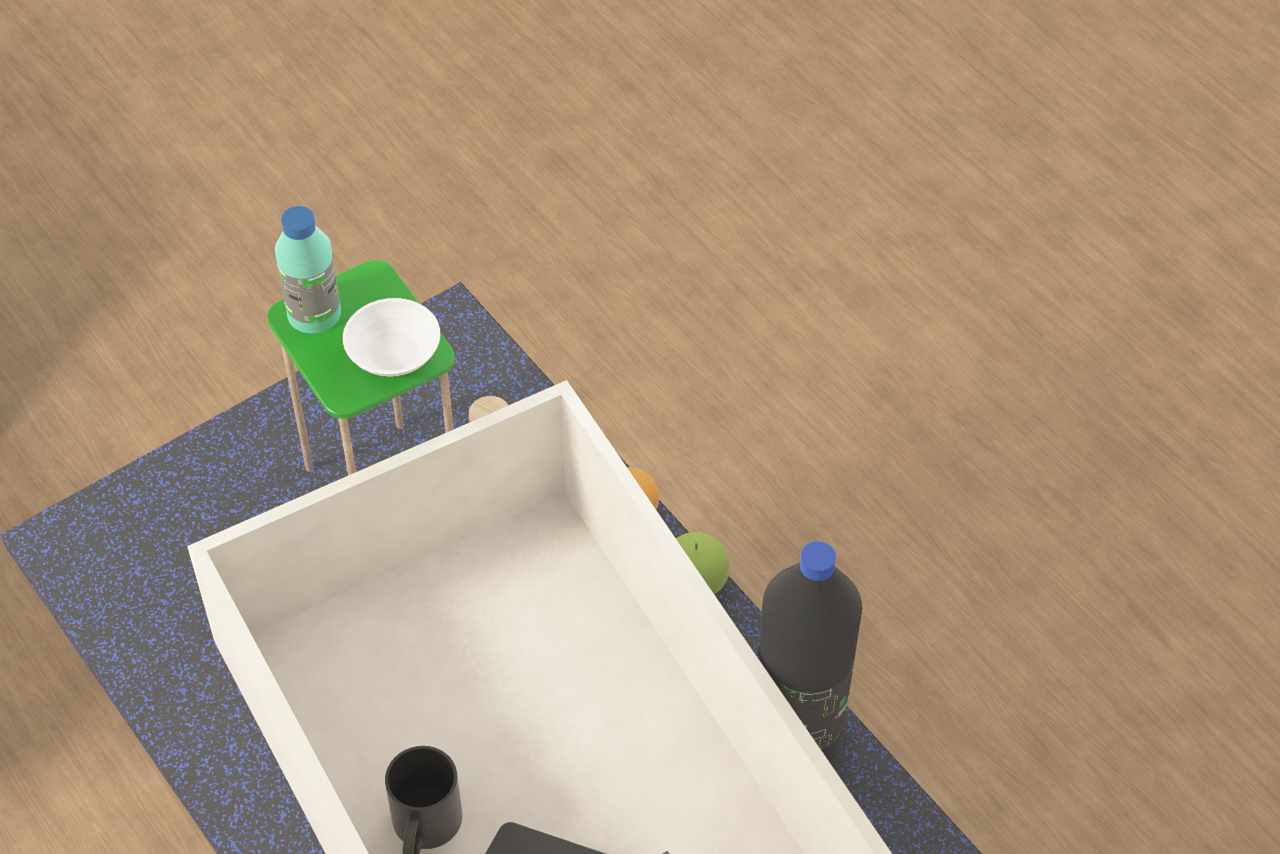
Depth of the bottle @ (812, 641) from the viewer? 1.95 meters.
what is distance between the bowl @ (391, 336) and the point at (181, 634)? 0.38 meters.
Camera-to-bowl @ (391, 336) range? 2.13 meters.
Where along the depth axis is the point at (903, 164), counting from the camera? 3.54 meters.
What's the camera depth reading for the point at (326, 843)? 2.05 meters.
